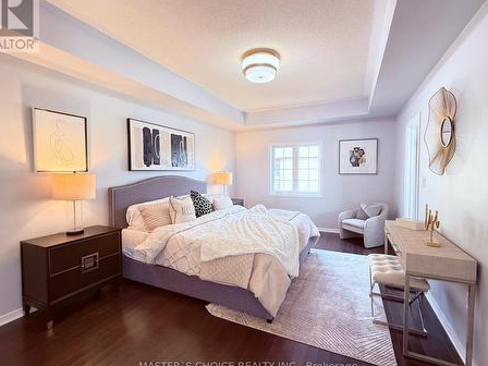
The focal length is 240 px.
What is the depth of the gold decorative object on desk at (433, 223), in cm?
197.1
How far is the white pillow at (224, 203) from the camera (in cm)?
444.5
